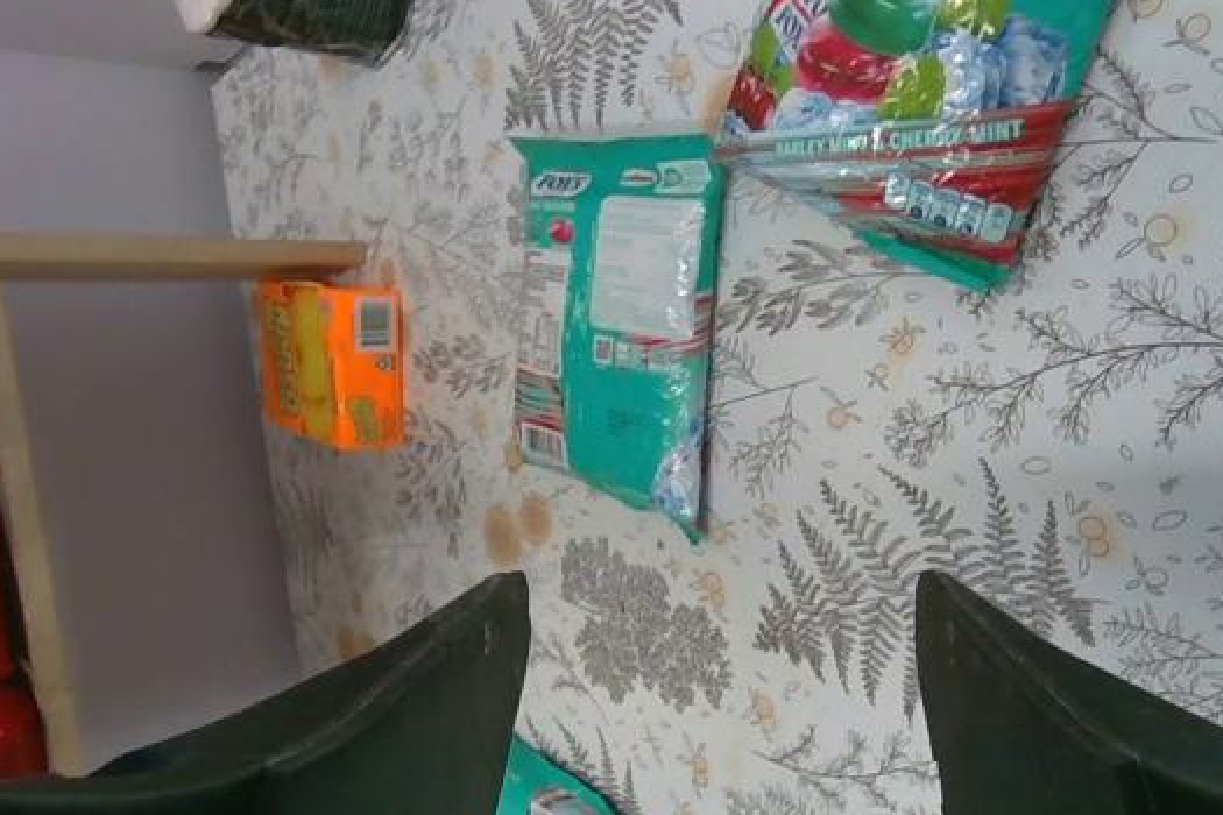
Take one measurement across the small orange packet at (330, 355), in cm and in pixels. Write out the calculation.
Physical span ≈ 10.7 cm
Endpoints: (329, 284), (332, 447)
Apparent span = √((332 − 329)² + (447 − 284)²) = 163 px
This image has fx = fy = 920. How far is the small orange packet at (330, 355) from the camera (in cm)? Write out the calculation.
Depth = focal length × physical span / apparent span = 920 × 10.7 / 163 = 60.4 cm
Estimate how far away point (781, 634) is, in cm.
39.8
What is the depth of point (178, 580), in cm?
77.7
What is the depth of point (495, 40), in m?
0.479
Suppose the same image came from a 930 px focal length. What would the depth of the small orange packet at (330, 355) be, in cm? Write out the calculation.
Depth = focal length × physical span / apparent span = 930 × 10.7 / 163 = 61.0 cm
